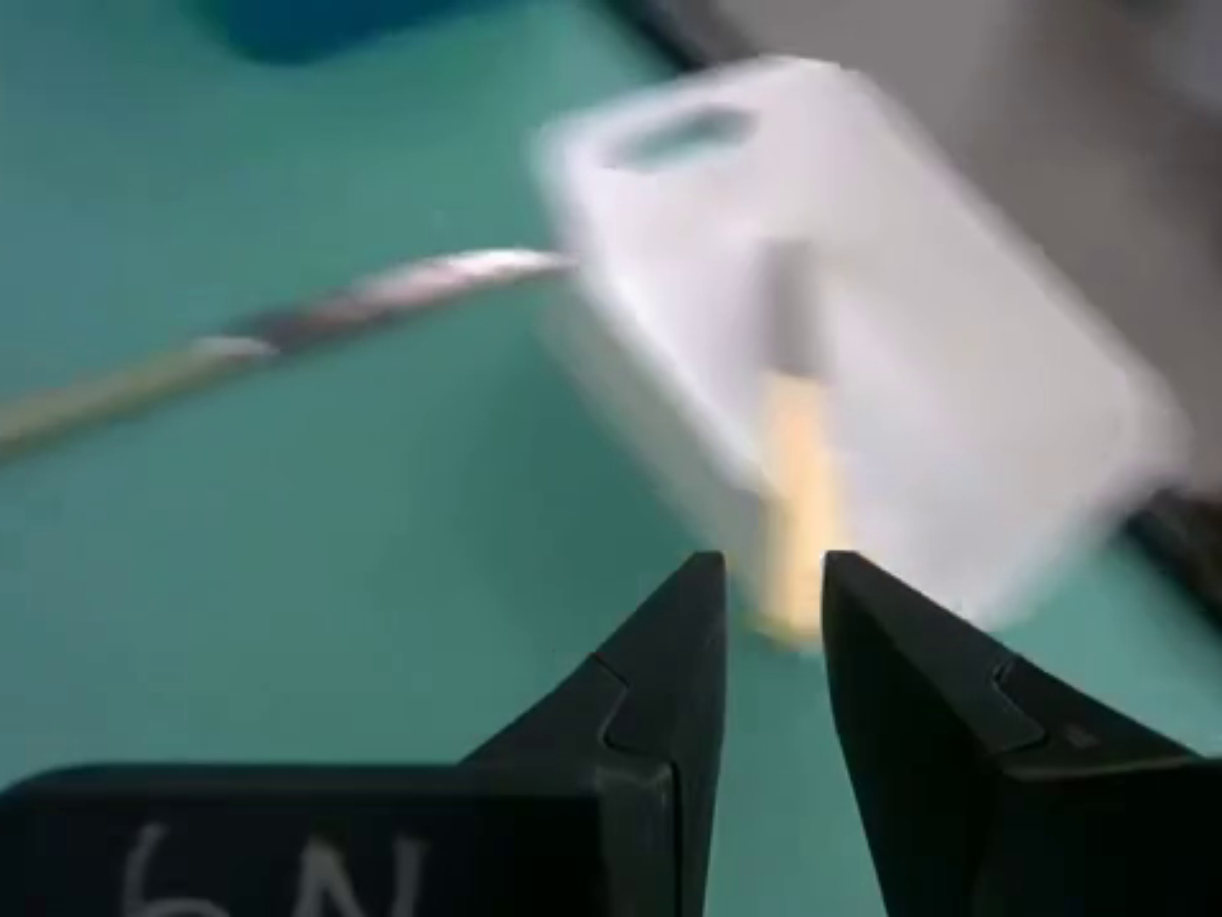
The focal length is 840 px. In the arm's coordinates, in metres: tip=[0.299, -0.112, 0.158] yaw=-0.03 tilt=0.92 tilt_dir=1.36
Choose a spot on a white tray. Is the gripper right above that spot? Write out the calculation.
White tray: at (871, 360)
Spot straight below the gripper: (613, 795)
Error right in the image ≈ 0.099 m
Error up in the image ≈ 0.179 m
Image right, in the arm's axes = (cos(yaw), sin(yaw)) = (cos(-0.03), sin(-0.03)) = (1.000, -0.030)
Image up, in the arm's axes = (-sin(yaw), cos(yaw)) = (0.030, 1.000)
Move = error right × image right + error up × image up = 0.099 × (1.000, -0.030) + 0.179 × (0.030, 1.000) = (0.104, 0.176) m
Goal = tip + move = (0.299, -0.112) + (0.104, 0.176) = (0.403, 0.064) m
Length of the move = √(0.104² + 0.176²) = 0.204 m
Lined up (within 0.02 m)? 0.204 ≥ 0.02, so no
